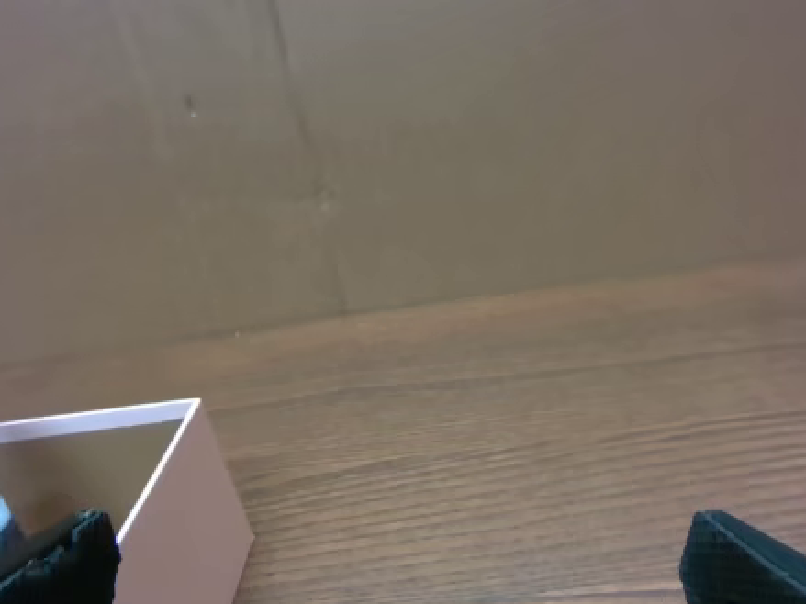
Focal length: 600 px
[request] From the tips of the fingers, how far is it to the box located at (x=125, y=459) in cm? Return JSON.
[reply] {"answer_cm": 29}
